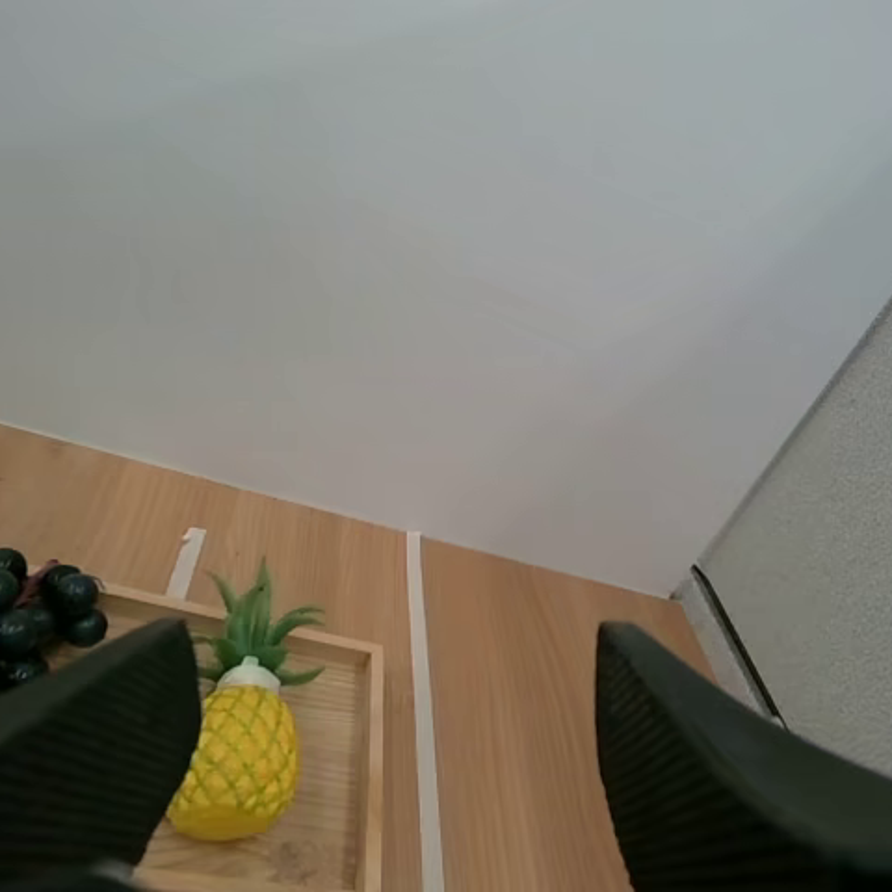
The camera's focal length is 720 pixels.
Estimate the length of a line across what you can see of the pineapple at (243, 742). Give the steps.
True size ≈ 12.8 cm
Endpoints: (228, 839), (269, 581)
Size in pixels = √((269 - 228)² + (839 - 581)²) = 261 px
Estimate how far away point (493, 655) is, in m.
0.525
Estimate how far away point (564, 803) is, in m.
0.442
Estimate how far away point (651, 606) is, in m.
0.660
